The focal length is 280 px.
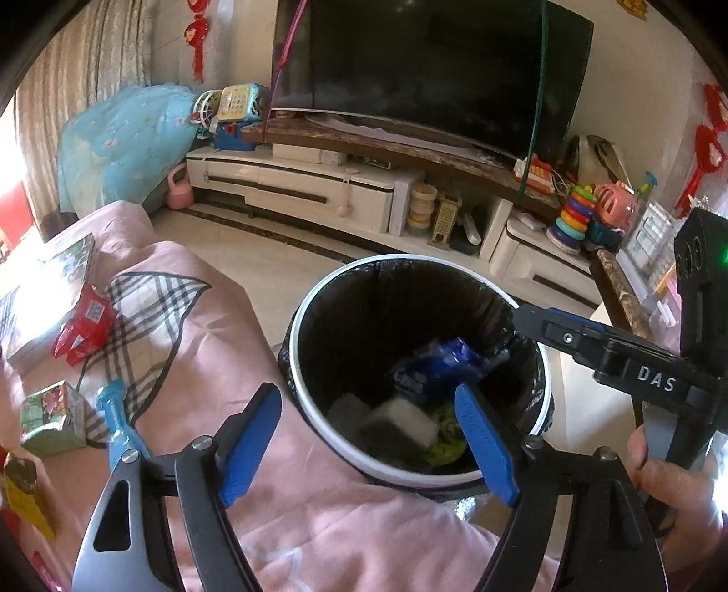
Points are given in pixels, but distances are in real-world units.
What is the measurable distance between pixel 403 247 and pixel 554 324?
90.5 cm

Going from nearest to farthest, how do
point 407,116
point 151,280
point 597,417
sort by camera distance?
1. point 151,280
2. point 597,417
3. point 407,116

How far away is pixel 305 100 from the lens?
0.94 meters

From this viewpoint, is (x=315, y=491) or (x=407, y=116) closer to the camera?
(x=315, y=491)

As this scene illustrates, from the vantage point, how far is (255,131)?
0.88 m

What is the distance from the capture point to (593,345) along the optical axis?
99 millimetres

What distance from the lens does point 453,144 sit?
2.779 feet

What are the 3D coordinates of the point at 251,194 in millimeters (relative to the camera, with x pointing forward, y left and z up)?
(1084, 514, 519)

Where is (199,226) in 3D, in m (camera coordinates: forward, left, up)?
(1.126, 0.806, 0.409)

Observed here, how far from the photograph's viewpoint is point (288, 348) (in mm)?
186

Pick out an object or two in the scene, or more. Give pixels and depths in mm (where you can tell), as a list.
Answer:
- white trash bin [300,391]: 154 mm
- tiled floor [272,264]: 987 mm
- blue wrapper [436,369]
- green carton [52,418]
- yellow wrapper [25,496]
- TV [427,68]

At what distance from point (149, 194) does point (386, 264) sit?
58.18 inches

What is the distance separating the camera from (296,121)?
956 millimetres

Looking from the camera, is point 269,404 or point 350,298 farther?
point 350,298

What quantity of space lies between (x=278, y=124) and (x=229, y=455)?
4.064ft

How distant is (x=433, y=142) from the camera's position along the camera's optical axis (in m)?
0.83

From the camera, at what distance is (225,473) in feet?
0.20

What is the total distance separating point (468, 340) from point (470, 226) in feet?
2.96
